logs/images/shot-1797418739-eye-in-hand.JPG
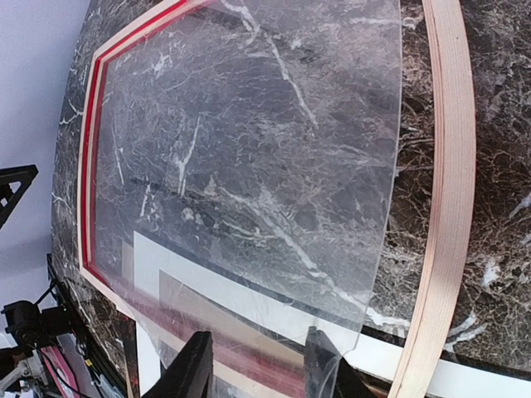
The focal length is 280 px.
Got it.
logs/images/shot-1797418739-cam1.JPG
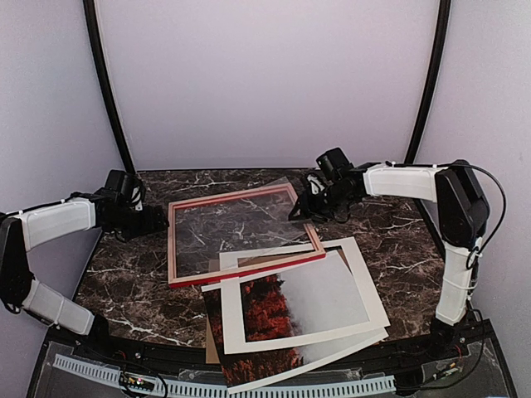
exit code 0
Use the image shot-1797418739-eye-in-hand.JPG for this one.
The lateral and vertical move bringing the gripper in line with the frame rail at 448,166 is 9.2 cm to the right and 5.2 cm up.
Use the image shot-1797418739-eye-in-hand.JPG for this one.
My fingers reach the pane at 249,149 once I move 0.6 cm to the left, 3.4 cm up and 13.2 cm forward.
